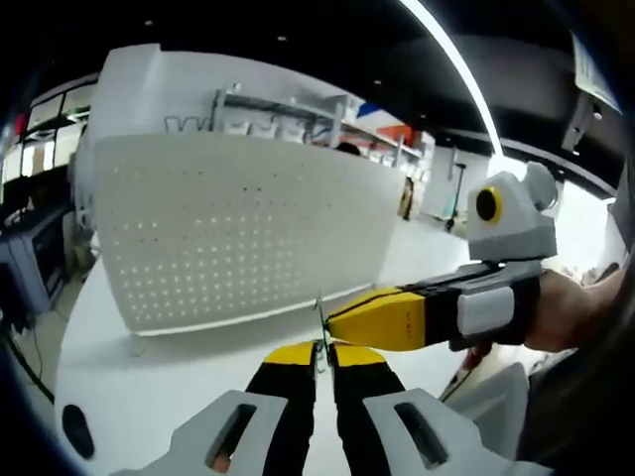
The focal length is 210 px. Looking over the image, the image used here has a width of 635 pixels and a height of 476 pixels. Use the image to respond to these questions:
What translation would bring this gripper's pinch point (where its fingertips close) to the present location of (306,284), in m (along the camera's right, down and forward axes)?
(-0.031, 0.047, 0.365)

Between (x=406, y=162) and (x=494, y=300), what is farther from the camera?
(x=406, y=162)

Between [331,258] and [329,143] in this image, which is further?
[329,143]

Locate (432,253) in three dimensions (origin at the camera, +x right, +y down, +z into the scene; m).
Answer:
(0.635, 0.062, 1.084)

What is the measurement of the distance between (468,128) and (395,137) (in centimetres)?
178.3

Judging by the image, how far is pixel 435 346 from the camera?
1.350 ft

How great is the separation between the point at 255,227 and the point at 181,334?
27.3 cm

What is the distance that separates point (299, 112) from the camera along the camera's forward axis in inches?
95.23

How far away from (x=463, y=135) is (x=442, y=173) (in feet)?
3.949

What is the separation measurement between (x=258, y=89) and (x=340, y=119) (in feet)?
3.959

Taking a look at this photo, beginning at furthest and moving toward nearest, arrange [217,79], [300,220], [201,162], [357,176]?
[217,79] → [357,176] → [300,220] → [201,162]

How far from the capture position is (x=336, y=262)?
524mm

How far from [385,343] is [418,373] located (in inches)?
14.58

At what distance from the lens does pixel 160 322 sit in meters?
0.305

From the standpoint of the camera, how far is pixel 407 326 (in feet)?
0.282

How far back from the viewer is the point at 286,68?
7.354ft

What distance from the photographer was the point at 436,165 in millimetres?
4645

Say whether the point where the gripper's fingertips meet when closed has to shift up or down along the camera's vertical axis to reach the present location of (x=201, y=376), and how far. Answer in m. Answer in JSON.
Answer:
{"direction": "down", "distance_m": 0.176}

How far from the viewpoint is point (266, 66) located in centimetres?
207.5

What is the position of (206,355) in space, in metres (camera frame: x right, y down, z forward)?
(-0.209, 0.208, 0.307)

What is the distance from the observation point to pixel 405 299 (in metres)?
0.089

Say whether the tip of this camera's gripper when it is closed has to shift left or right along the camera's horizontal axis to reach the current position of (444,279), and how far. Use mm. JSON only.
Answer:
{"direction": "right", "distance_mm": 89}

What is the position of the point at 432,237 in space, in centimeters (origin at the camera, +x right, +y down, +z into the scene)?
(85.5, -3.8, 146.0)

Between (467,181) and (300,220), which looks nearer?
(300,220)

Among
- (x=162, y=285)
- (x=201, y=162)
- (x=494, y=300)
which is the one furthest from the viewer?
(x=162, y=285)

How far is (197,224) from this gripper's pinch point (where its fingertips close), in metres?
0.275

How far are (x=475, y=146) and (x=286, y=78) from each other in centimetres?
470.1
